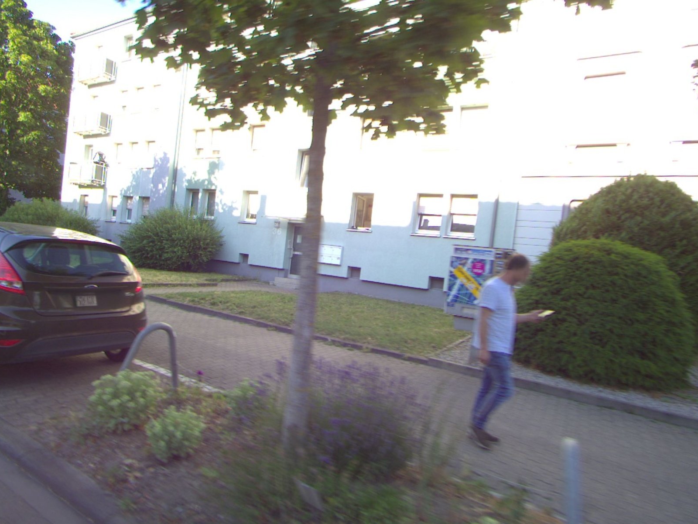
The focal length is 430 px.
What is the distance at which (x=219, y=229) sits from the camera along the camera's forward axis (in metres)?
19.1

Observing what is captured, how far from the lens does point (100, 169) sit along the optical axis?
22.8 metres

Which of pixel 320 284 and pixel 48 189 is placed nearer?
pixel 320 284

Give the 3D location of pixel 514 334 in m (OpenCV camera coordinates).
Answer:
(1.45, 0.62, 3.84)

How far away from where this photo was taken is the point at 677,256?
26.8ft

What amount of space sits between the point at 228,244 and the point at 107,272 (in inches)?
584

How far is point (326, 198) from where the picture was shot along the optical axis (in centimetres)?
270

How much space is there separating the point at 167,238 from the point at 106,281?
525 inches

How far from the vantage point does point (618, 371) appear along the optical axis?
6020 mm

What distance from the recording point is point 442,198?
47.7ft

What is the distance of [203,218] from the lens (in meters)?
19.3

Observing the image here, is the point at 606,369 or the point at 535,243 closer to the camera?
the point at 606,369

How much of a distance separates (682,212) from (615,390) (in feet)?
14.7

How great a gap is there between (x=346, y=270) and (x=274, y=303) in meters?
5.50

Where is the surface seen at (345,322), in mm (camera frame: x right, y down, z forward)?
(-73, 1184, 8775)

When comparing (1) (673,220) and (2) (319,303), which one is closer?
(2) (319,303)

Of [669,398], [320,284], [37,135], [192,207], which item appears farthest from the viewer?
[37,135]

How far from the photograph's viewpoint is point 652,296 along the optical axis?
6169 mm

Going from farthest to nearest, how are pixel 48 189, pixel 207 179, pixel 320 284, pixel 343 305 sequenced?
pixel 48 189
pixel 207 179
pixel 343 305
pixel 320 284

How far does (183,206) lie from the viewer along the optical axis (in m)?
20.3

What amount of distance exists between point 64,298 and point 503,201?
12.1 m

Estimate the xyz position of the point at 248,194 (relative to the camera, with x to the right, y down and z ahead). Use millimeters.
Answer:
(-4431, -2820, 18786)

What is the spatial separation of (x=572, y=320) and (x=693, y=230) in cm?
395
